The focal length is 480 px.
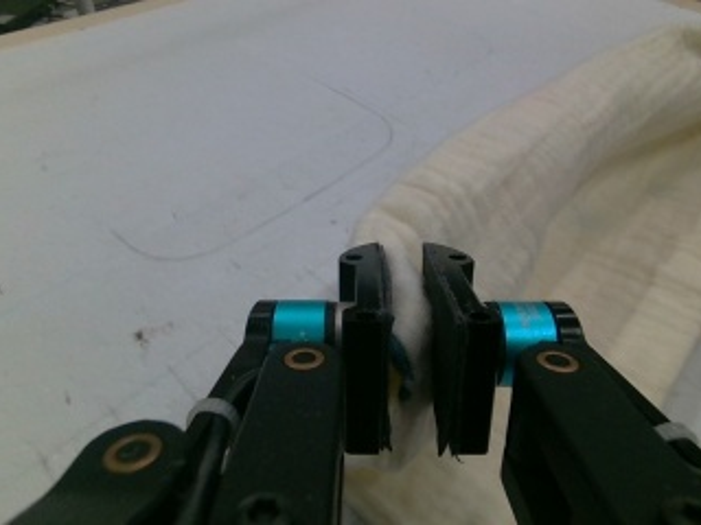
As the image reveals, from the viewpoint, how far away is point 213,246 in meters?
0.188

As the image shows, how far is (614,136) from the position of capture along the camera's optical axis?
19.3cm

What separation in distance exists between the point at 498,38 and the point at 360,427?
13.29 inches

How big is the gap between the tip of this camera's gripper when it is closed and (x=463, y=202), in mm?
53

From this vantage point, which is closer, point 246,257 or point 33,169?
point 246,257

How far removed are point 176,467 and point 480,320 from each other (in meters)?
0.050

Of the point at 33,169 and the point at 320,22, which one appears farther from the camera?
the point at 320,22

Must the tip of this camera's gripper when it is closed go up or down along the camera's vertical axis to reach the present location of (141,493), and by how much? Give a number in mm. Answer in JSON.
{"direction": "down", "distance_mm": 16}

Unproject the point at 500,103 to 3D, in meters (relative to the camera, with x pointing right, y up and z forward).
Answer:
(0.088, 0.093, 0.275)

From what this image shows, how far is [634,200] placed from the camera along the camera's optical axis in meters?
0.213

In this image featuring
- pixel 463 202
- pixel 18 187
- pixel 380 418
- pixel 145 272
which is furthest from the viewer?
pixel 18 187

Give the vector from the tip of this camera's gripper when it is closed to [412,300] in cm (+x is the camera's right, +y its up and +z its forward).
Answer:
(0.2, -0.1, -1.4)

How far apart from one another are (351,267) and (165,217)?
0.126 meters

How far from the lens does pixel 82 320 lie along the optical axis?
0.162 metres

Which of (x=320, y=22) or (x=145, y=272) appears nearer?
(x=145, y=272)

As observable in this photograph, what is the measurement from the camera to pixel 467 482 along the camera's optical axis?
0.109 metres

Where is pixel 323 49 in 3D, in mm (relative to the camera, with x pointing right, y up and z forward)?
(-18, 141, 312)

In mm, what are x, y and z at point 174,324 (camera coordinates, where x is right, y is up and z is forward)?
(-60, -21, 163)

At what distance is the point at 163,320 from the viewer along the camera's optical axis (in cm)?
16.4

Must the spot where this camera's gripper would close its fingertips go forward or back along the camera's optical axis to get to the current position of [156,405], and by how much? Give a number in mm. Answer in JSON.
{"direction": "forward", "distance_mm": 30}

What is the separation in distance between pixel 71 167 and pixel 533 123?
201mm

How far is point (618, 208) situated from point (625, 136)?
1.22 inches

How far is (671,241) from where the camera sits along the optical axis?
19.8 centimetres

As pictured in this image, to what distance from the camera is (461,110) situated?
268 millimetres

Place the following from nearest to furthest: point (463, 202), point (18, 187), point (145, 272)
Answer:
1. point (463, 202)
2. point (145, 272)
3. point (18, 187)

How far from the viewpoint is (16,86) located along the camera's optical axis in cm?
26.3

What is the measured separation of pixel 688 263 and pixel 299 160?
0.570 feet
